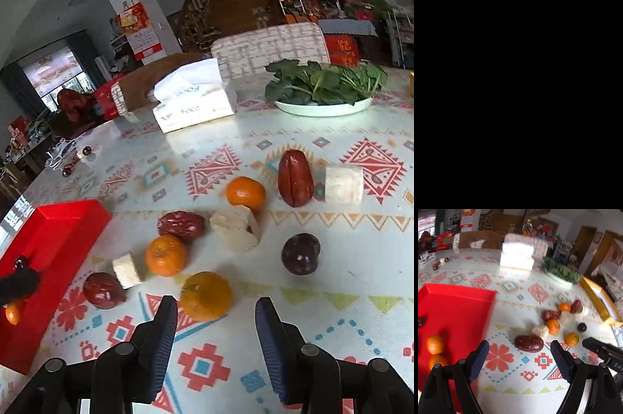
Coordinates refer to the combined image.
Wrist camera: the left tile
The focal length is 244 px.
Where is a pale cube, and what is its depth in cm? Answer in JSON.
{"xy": [128, 270], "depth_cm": 18.8}
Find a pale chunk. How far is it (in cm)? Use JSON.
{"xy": [236, 228], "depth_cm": 17.7}
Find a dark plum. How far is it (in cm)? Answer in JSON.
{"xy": [301, 258], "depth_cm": 14.6}
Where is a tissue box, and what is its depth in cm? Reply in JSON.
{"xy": [192, 99], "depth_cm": 36.1}
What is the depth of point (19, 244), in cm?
35.3
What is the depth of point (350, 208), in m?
0.179
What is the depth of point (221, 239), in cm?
19.2
